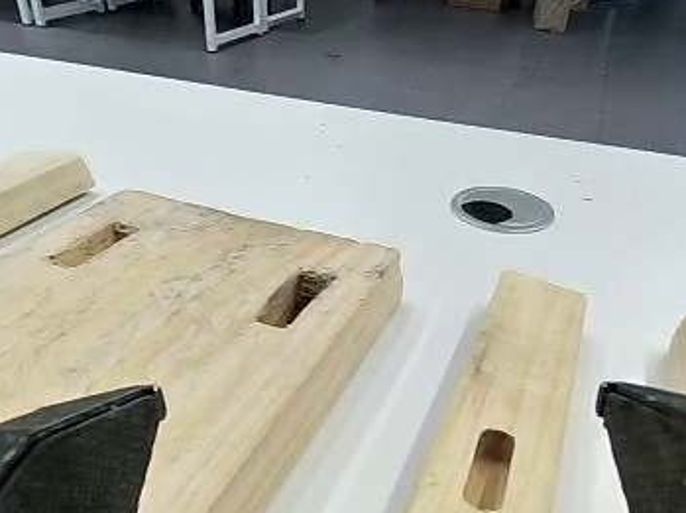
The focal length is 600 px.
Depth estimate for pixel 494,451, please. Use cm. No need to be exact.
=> The depth of pixel 494,451 is 17cm.
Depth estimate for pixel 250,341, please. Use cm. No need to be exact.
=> The depth of pixel 250,341 is 20cm.
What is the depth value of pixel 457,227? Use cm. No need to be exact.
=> Seen from the camera, pixel 457,227 lies at a depth of 33cm.
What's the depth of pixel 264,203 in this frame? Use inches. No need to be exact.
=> From the lens, pixel 264,203 is about 14in away.
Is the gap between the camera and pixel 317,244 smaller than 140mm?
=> no
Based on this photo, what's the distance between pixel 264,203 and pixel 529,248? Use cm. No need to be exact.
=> The distance separating pixel 264,203 and pixel 529,248 is roughly 15cm.
